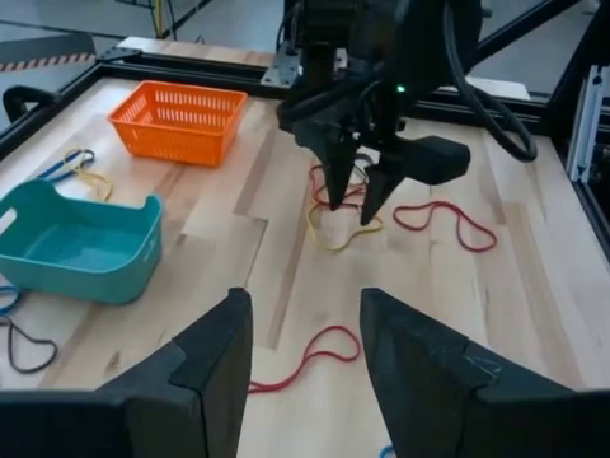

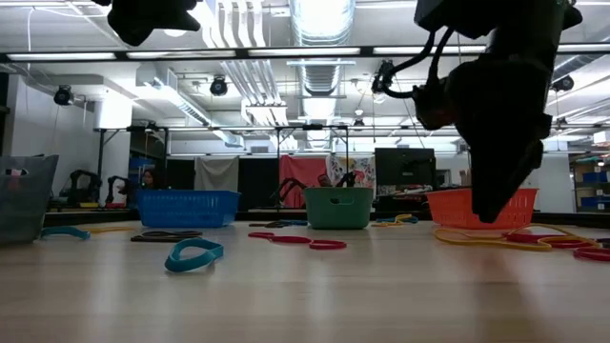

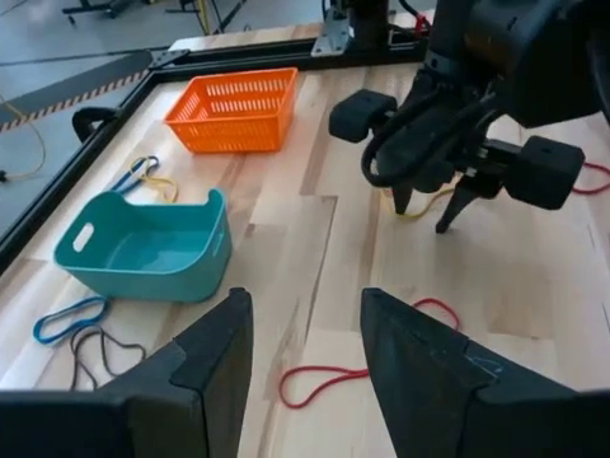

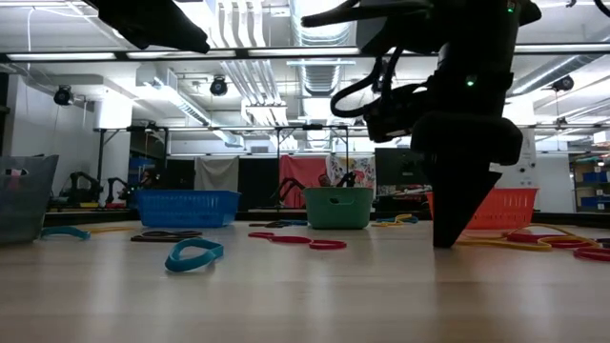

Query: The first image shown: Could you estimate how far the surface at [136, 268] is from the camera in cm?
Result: 33.9
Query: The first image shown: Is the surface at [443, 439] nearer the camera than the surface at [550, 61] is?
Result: yes
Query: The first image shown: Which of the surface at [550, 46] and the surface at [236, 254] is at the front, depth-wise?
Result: surface at [236, 254]
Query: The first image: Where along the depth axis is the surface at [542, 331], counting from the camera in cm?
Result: 38.6
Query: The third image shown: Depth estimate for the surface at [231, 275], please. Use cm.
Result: 38.5
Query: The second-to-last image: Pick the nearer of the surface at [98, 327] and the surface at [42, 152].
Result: surface at [98, 327]
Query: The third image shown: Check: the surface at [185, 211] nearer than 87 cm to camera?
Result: yes
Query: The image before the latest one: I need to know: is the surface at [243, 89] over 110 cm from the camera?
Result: no
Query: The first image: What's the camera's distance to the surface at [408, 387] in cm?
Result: 7.9
